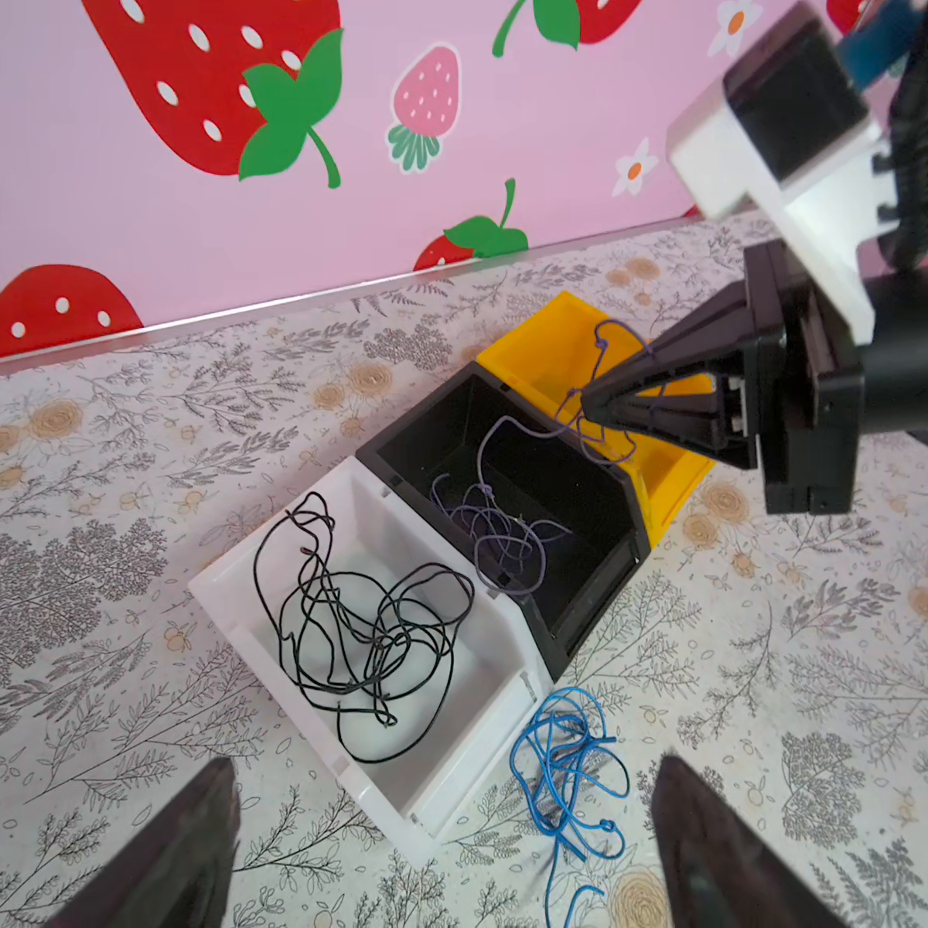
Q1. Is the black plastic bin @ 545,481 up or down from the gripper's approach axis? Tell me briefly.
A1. The gripper should go down.

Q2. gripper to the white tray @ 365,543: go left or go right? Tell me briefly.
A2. Left for the white tray @ 365,543.

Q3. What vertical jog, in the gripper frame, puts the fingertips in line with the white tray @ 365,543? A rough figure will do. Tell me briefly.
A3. Move the gripper 11 centimeters down.

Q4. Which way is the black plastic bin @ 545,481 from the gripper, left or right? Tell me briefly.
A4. I'd say right.

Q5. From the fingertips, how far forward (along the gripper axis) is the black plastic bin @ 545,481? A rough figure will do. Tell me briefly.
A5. 30 centimeters or so.

